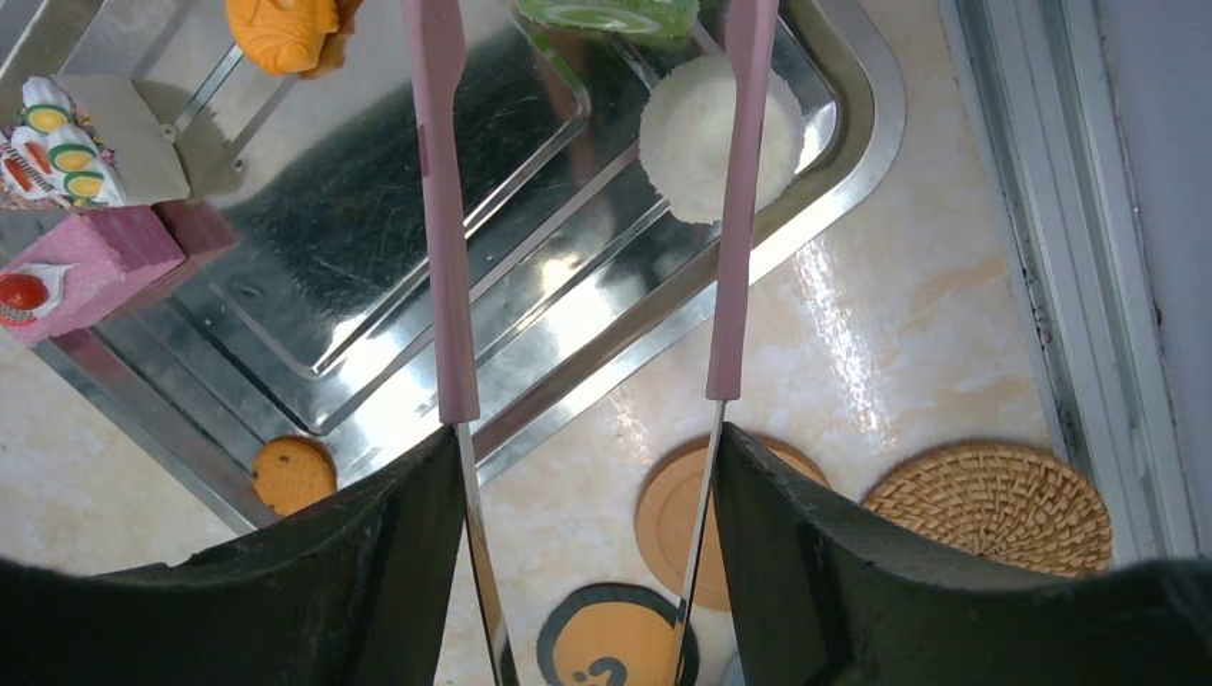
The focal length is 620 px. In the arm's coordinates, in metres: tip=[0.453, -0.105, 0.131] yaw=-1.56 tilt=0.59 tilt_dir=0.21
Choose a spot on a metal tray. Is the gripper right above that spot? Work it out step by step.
Metal tray: pixel (859, 156)
Going straight down, the gripper lands at: (629, 322)
Error right in the picture ≈ 0.080 m
Error up in the picture ≈ 0.065 m
Picture right, in the arm's axes = (cos(yaw), sin(yaw)) = (cos(-1.56), sin(-1.56)) = (0.011, -1.000)
Picture up, in the arm's axes = (-sin(yaw), cos(yaw)) = (1.000, 0.011)
Move = error right * picture right + error up * picture up = 0.080 * (0.011, -1.000) + 0.065 * (1.000, 0.011) = (0.066, -0.079) m
Goal = tip + move = (0.453, -0.105) + (0.066, -0.079) = (0.519, -0.184) m
Length of the move = sqrt(0.066^2 + (-0.079)^2) = 0.103 m
Lined up (within 0.02 m)? 0.103 >= 0.02, so no
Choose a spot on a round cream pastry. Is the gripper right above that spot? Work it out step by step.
Round cream pastry: pixel (701, 137)
Going straight down, the gripper lands at: (629, 322)
Error right in the picture ≈ 0.025 m
Error up in the picture ≈ 0.071 m
Picture right, in the arm's axes = (cos(yaw), sin(yaw)) = (cos(-1.56), sin(-1.56)) = (0.011, -1.000)
Picture up, in the arm's axes = (-sin(yaw), cos(yaw)) = (1.000, 0.011)
Move = error right * picture right + error up * picture up = 0.025 * (0.011, -1.000) + 0.071 * (1.000, 0.011) = (0.071, -0.024) m
Goal = tip + move = (0.453, -0.105) + (0.071, -0.024) = (0.524, -0.129) m
Length of the move = sqrt(0.071^2 + (-0.024)^2) = 0.075 m
Lined up (within 0.02 m)? 0.075 >= 0.02, so no
